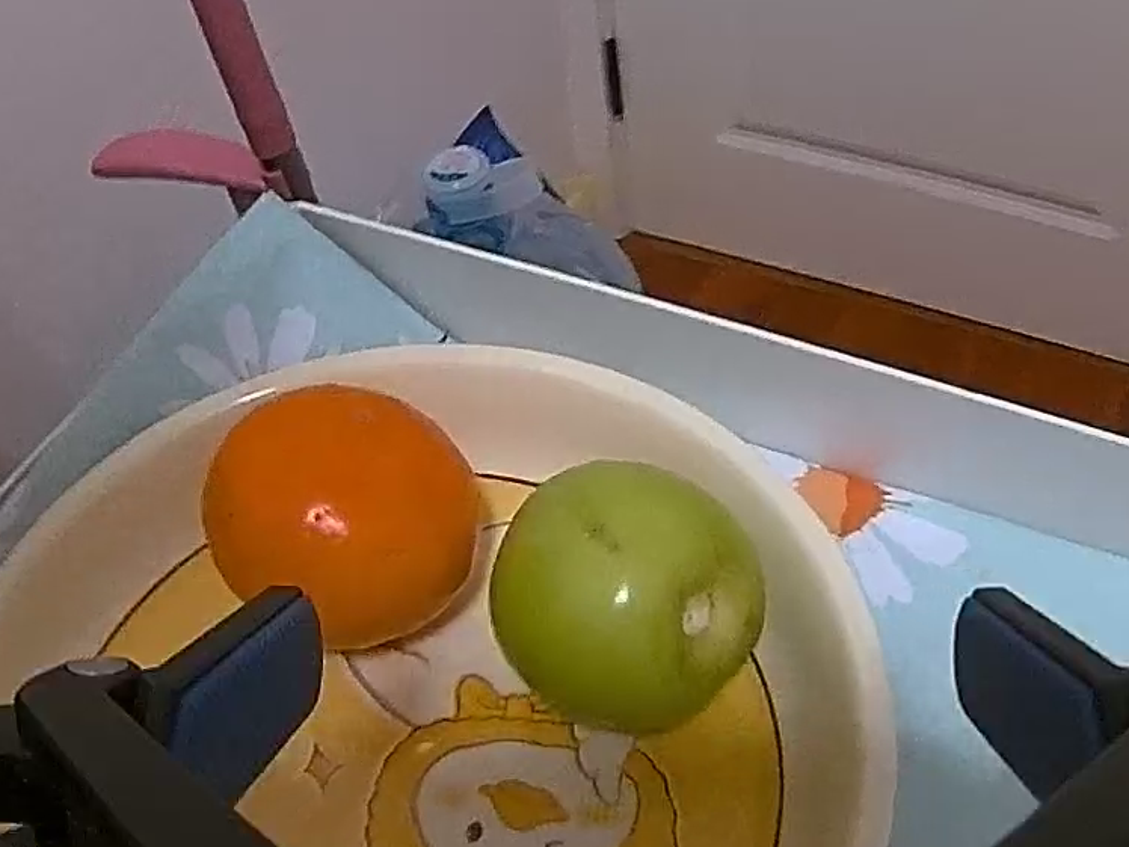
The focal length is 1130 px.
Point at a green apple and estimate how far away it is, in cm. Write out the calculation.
Position in the image: (627, 595)
Edges: (503, 536), (749, 659)
Span in the image = √((749 - 503)² + (659 - 536)²) = 275 px
Real span ≈ 5.3 cm
Depth = focal length × real span / span in the image = 1130 × 5.3 / 275 = 21.8 cm
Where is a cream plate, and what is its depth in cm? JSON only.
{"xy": [842, 769], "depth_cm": 19.4}
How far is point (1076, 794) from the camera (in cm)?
7.1
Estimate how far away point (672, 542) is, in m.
0.205
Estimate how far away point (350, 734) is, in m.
0.229
